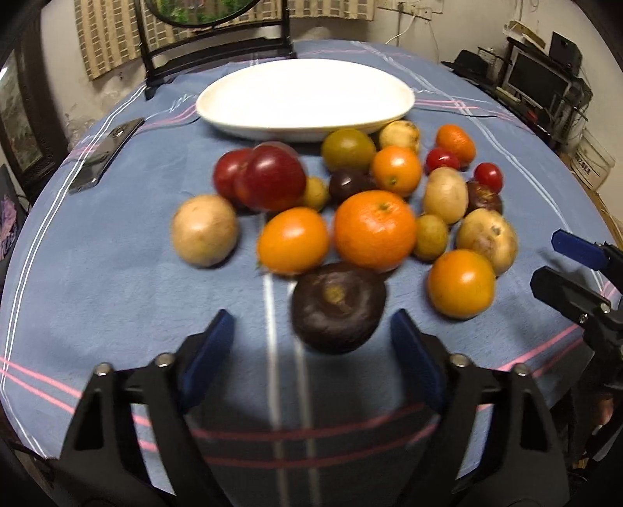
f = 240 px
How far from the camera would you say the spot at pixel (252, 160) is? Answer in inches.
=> 4.4 in.
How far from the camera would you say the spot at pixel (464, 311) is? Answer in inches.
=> 3.9 in.
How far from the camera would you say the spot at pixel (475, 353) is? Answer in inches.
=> 3.8 in.
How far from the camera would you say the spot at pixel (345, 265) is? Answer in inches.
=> 4.5 in.
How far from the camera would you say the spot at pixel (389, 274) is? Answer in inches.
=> 5.2 in.
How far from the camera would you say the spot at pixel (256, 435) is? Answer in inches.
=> 3.0 in.
